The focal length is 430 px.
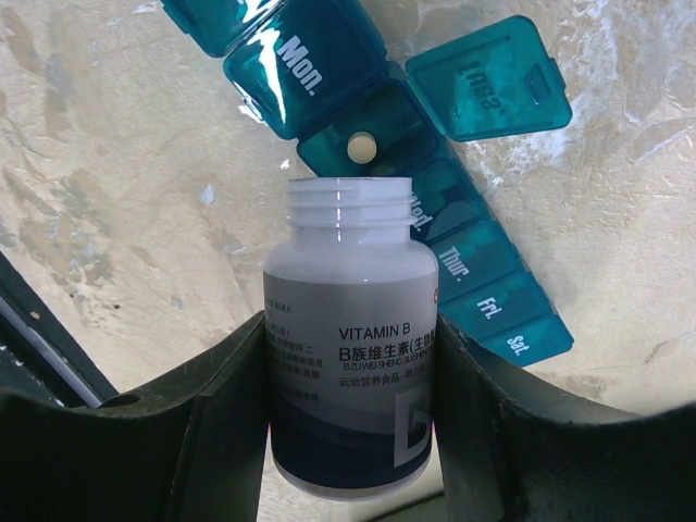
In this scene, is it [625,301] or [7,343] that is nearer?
[625,301]

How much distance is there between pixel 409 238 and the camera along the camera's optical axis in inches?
4.56

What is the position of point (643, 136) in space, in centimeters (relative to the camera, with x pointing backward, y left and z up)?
(-14.6, -9.9, 4.5)

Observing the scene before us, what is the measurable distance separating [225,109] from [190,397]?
0.108 metres

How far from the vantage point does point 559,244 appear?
178mm

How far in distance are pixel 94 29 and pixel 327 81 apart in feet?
0.261

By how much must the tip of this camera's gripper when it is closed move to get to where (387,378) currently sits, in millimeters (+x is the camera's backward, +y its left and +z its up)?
(43, -9, -10)

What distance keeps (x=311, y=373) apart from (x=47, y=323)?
0.674 feet

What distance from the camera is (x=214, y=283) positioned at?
20.2 cm

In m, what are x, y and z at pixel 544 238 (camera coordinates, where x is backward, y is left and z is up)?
(-0.176, -0.078, 0.012)

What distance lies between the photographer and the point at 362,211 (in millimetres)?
104

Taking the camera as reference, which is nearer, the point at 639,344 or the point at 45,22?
the point at 45,22

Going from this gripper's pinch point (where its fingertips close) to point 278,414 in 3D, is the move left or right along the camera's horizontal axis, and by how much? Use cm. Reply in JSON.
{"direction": "left", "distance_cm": 2.0}

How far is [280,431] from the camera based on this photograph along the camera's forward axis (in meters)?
0.118

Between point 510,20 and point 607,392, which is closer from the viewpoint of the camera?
point 510,20

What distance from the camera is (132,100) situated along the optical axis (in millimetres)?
147

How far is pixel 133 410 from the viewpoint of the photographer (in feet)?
0.207

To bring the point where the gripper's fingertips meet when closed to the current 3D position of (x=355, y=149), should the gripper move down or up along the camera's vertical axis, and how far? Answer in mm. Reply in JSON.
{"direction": "up", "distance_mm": 54}

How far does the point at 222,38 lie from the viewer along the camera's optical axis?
110 millimetres

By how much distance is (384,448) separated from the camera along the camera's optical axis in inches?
4.38

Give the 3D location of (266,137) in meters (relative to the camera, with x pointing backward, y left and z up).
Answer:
(-0.153, 0.032, 0.047)

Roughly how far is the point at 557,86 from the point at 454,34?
2.02 inches

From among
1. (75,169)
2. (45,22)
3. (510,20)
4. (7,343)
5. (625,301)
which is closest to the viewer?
(510,20)

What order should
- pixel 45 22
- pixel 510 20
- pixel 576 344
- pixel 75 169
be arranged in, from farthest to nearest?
pixel 576 344, pixel 75 169, pixel 45 22, pixel 510 20

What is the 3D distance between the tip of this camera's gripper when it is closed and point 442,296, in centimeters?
3.9

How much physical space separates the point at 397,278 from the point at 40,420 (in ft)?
0.249

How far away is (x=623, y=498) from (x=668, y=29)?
0.455 ft
